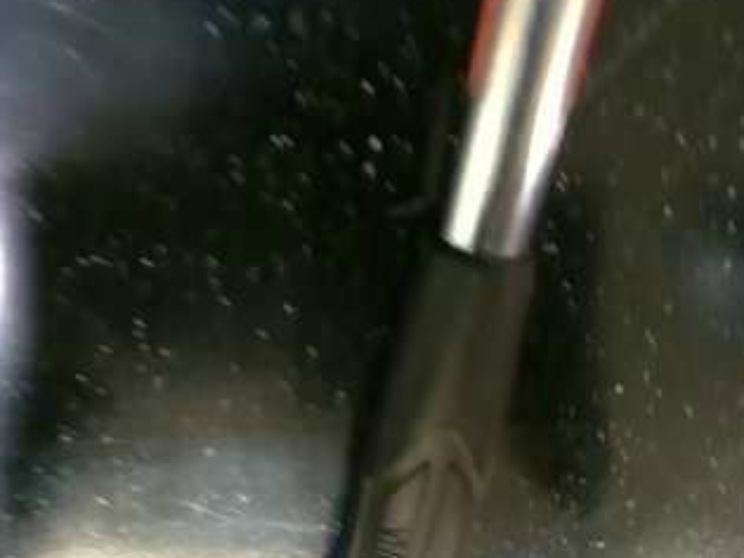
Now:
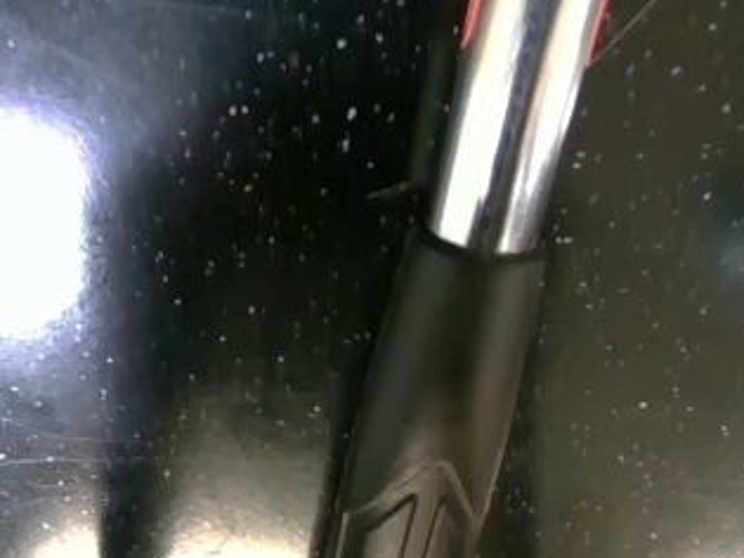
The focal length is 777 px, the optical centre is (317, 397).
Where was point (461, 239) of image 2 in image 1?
[466, 245]
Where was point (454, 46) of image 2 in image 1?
[460, 88]
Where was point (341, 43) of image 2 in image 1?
[364, 84]
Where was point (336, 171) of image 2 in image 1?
[361, 192]
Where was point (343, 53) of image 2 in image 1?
[366, 92]
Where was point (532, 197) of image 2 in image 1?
[526, 208]
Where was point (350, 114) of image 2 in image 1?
[375, 145]
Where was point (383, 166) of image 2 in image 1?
[402, 189]
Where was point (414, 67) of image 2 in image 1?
[426, 106]
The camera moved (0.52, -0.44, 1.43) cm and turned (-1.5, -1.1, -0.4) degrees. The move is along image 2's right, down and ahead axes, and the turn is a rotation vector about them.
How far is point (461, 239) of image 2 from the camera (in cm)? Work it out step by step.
In image 1: (466, 245)
Lens distortion: small
Without the rotation = (466, 245) rotated by (1.5, 1.1, 0.4) degrees = (484, 224)
Disparity in x = 484 − 461 = 23 px
Pixels from centre = 484 − 317 = 167 px
Depth = (focal length × move right − pixels from centre × move ahead) / disparity = (777 × 0.52 − 167 × 1.43) / 23 = (404.04 − 238.81) / 23 = 165.23 / 23 = 7.2 cm
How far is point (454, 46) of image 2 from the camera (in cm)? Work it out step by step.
In image 1: (460, 88)
Lens distortion: small
Without the rotation = (460, 88) rotated by (1.5, 1.1, 0.4) degrees = (479, 64)
Disparity in x = 479 − 454 = 25 px
Pixels from centre = 479 − 317 = 162 px
Depth = (focal length × move right − pixels from centre × move ahead) / disparity = (777 × 0.52 − 162 × 1.43) / 25 = (404.04 − 231.66) / 25 = 172.38 / 25 = 6.9 cm
